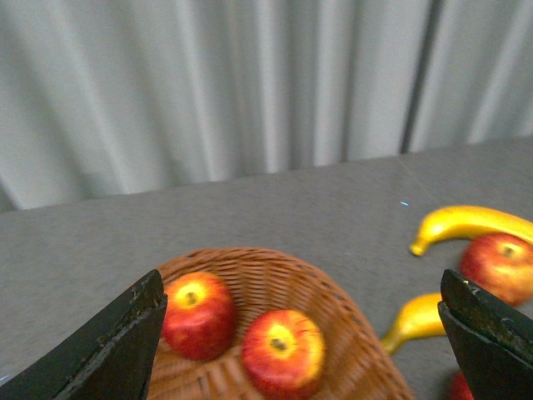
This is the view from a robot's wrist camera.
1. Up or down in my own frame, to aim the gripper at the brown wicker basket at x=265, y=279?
down
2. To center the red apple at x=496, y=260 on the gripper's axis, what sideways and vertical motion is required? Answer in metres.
0.216 to the right, then 0.137 down
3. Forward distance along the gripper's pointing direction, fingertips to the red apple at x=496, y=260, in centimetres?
17.3
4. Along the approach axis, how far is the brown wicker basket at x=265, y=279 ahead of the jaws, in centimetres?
17.5
